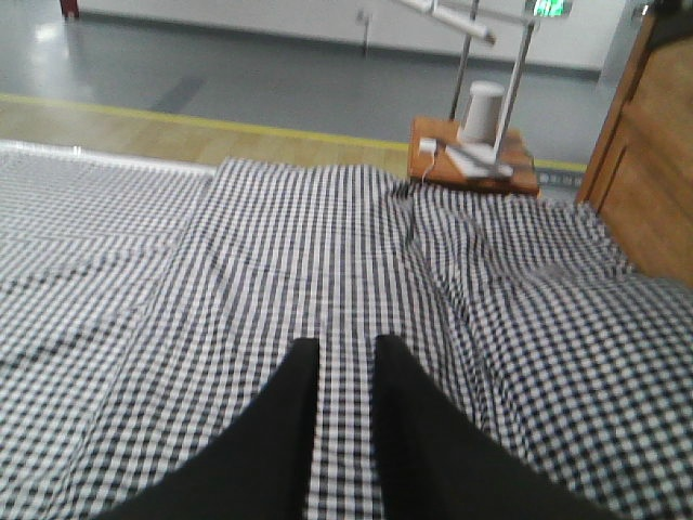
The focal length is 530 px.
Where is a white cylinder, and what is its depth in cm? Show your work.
Position in the image: (480, 125)
Endpoints: (476, 141), (488, 81)
Size in the image = sqrt((488 - 476)^2 + (141 - 81)^2) = 61 px
True size: about 19.9 cm
Depth = focal length * true size / size in the image = 530 * 19.9 / 61 = 172.9 cm
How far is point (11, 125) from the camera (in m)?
2.81
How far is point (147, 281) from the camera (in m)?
1.07
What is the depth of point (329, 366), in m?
0.82
